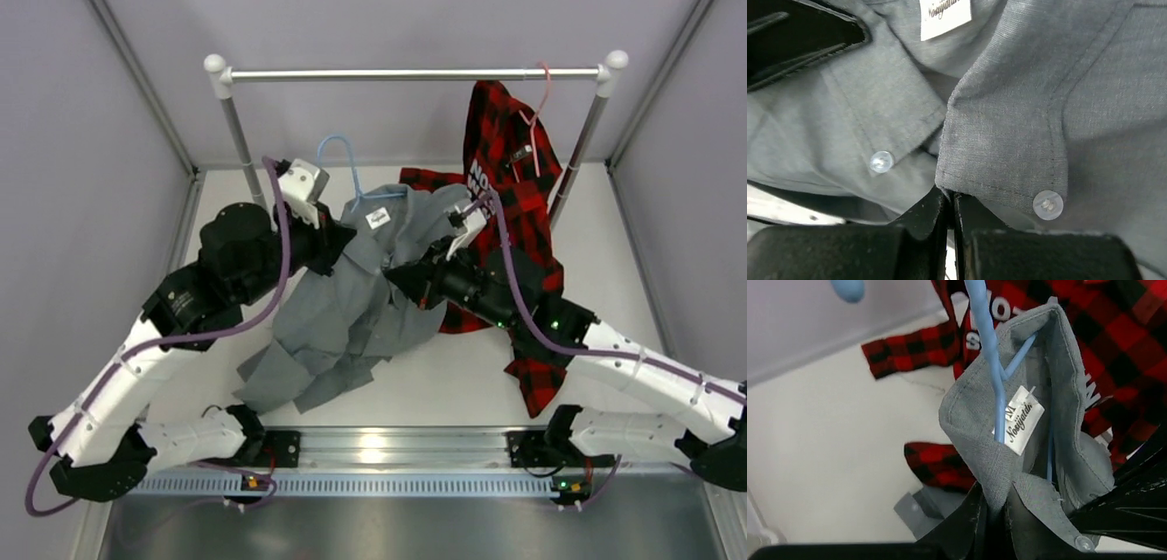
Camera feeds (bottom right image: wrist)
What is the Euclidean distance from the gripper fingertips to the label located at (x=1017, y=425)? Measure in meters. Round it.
0.04 meters

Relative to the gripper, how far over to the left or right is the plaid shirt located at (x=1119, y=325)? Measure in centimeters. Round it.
right 15 centimeters

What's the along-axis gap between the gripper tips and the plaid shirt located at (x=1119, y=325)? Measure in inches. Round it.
11 inches

